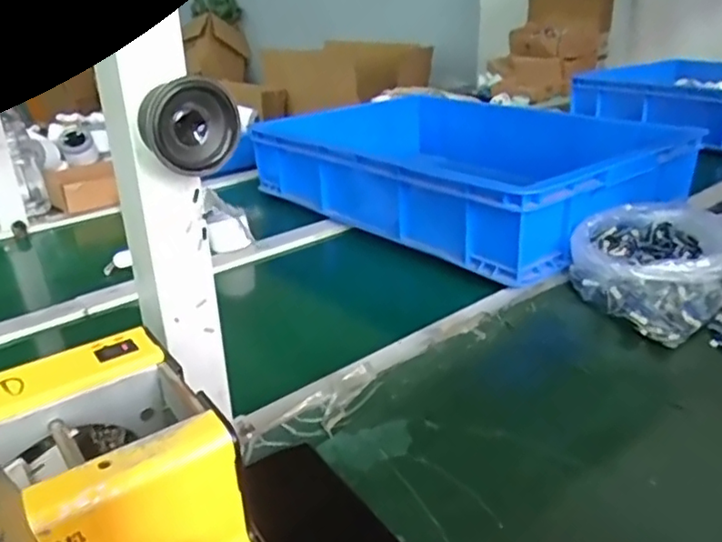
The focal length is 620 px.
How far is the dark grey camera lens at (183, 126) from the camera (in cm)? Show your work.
Edge pixels: (138, 126), (241, 126)
Physical size ~ 5.9 cm
Size in pixels = 241 - 138 = 103 px
Distance = focal length * physical size / size in pixels = 620 * 5.9 / 103 = 35.5 cm
